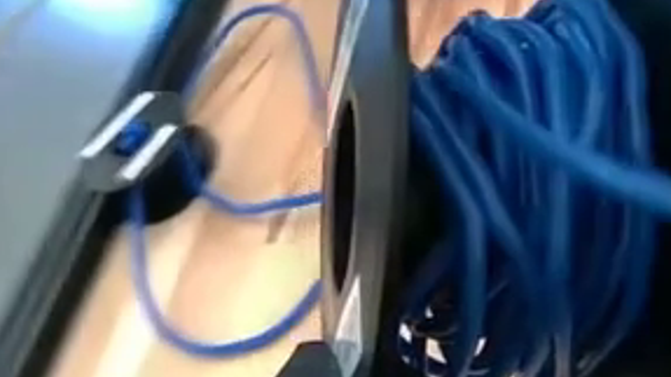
Query: Need to know the nearer one: pixel (x=106, y=338) or pixel (x=267, y=83).
(A) pixel (x=267, y=83)
(B) pixel (x=106, y=338)
Result: B
Query: Is pixel (x=452, y=211) or is pixel (x=73, y=141) the farther one from the camera?
(A) pixel (x=73, y=141)
(B) pixel (x=452, y=211)
Result: A
Query: Pixel (x=115, y=76): more than 1 metre from the lens or not?
(A) Yes
(B) No
Result: A
Query: what depth is pixel (x=658, y=132) at
(A) 0.174 metres
(B) 0.044 metres
(C) 0.110 metres
(D) 0.070 metres
Result: C
Query: Give me the depth of pixel (x=185, y=158).
(A) 0.789 metres
(B) 0.410 metres
(C) 1.518 metres
Result: B
